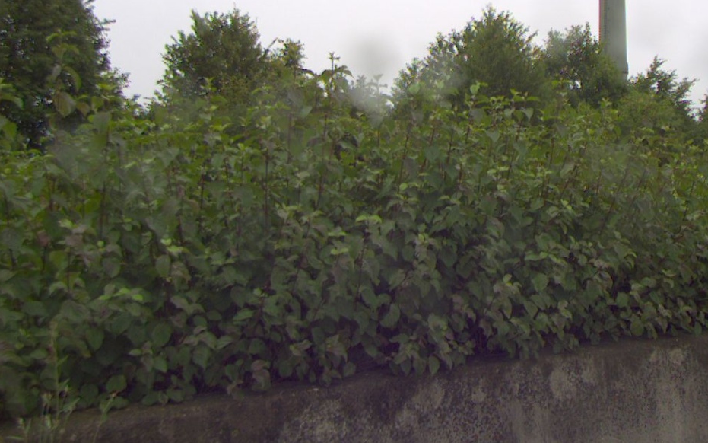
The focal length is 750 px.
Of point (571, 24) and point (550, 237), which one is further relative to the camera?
point (571, 24)

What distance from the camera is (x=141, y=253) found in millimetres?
2765

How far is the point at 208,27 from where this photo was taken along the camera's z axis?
3223 centimetres

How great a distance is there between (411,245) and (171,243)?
83cm

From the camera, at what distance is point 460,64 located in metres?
29.4

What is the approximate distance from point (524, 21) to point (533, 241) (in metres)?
38.9

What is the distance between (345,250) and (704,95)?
49629 mm

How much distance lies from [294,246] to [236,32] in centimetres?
3069

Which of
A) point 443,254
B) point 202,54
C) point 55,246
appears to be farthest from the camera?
point 202,54

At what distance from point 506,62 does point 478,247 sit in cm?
2760

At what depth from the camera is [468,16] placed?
39.2 meters

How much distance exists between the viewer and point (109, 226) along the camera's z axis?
8.07 ft

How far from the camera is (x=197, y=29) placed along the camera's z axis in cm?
3222

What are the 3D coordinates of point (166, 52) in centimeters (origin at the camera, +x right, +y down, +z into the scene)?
(-830, -728, 3357)

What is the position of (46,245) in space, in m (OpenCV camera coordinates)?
(-0.93, 0.07, 2.36)

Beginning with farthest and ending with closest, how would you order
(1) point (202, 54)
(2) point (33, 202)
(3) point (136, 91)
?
(1) point (202, 54) > (3) point (136, 91) > (2) point (33, 202)

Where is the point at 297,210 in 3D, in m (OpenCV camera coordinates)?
(-0.20, -0.04, 2.76)

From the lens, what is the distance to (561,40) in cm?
4287

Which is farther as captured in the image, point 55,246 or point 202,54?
point 202,54

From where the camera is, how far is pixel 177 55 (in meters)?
32.0

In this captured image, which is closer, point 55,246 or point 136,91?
point 55,246

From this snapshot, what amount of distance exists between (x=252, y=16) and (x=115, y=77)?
7.79m

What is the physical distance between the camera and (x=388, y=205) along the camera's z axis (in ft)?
8.61
